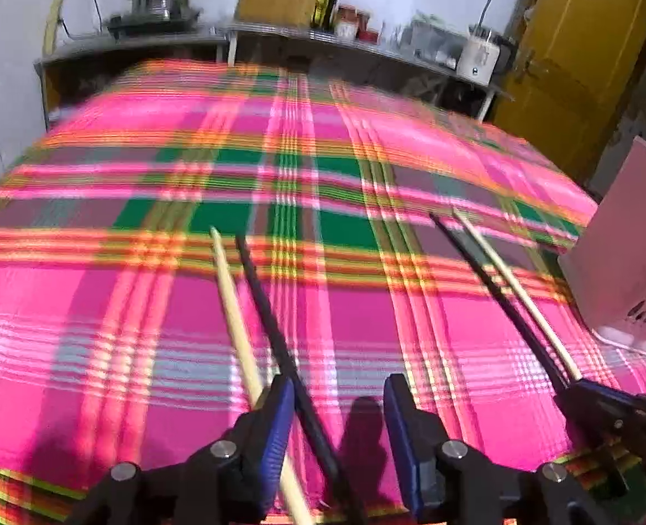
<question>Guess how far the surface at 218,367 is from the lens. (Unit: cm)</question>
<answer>12.7 cm.</answer>
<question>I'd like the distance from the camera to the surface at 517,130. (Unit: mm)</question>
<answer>1361 mm.</answer>
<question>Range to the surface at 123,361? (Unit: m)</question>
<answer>0.118 m.</answer>
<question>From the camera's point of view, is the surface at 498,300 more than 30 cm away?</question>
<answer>Nope.</answer>
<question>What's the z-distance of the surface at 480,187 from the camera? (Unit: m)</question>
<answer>0.303 m.</answer>
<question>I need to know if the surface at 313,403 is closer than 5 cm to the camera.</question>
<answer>Nope.</answer>
